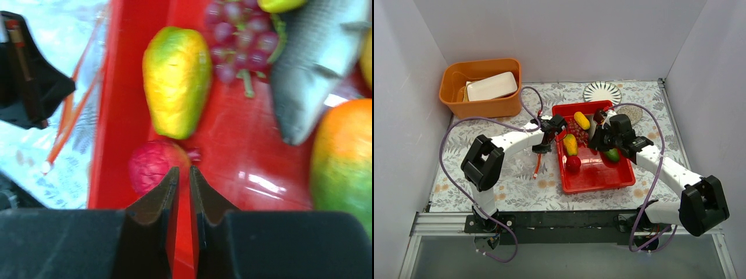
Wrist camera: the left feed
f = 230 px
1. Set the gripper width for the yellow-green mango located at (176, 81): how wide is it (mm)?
66 millimetres
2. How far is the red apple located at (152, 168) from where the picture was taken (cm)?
21.9 centimetres
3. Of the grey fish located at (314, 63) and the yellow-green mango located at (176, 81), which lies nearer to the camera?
the grey fish
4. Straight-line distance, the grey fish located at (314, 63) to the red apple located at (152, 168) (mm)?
160 millimetres
